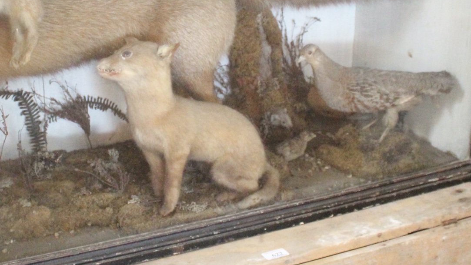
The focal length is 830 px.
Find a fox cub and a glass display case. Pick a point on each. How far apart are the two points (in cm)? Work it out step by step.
Fox cub: at (187, 129), depth ≈ 149.8 cm
Glass display case: at (158, 28), depth ≈ 146.8 cm
Difference across the image ≈ 19.1 cm
Depth difference = 149.8 - 146.8 = 3.0 cm
Total distance = √(difference across the image² + depth difference²) = √(19.1² + 3.0²) = 19.3 cm
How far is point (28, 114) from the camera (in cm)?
143.7
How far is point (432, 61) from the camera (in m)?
1.740
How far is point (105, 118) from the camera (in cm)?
149.6
